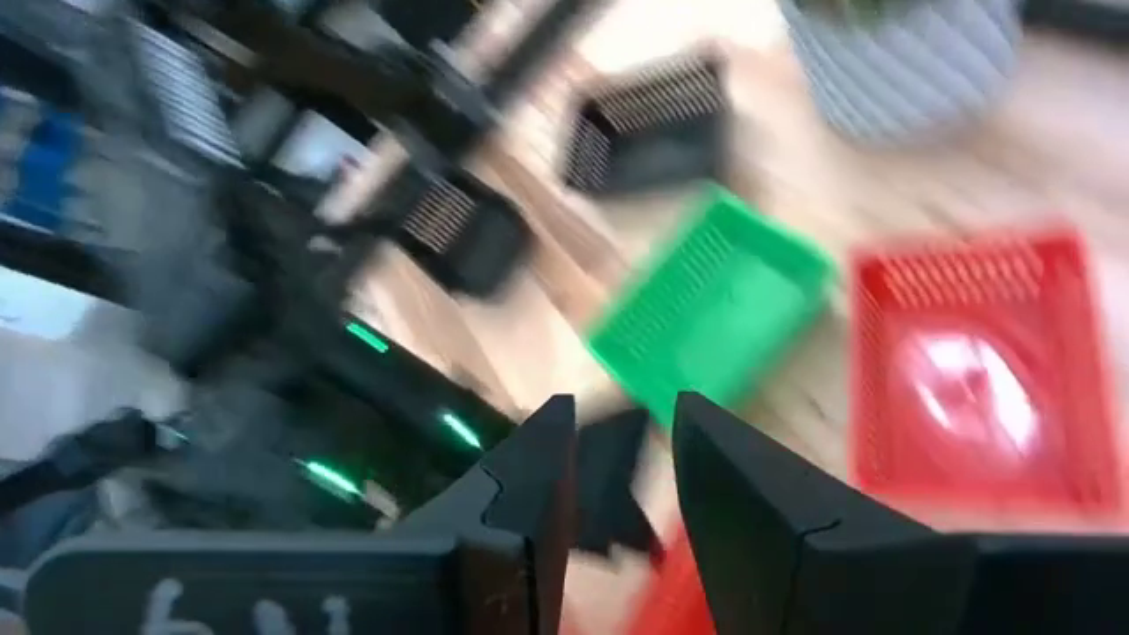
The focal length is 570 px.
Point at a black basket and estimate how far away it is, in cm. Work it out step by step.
Location: (648, 129)
Opposite edges: (571, 136), (725, 114)
Size in the image = √((725 − 571)² + (136 − 114)²) = 156 px
Real size ≈ 15.7 cm
Distance = focal length × real size / size in the image = 570 × 15.7 / 156 = 57.4 cm
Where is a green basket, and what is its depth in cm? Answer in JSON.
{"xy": [708, 318], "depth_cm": 45.9}
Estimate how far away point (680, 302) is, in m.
0.47
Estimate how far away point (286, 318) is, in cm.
22.2
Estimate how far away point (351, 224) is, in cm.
79.6
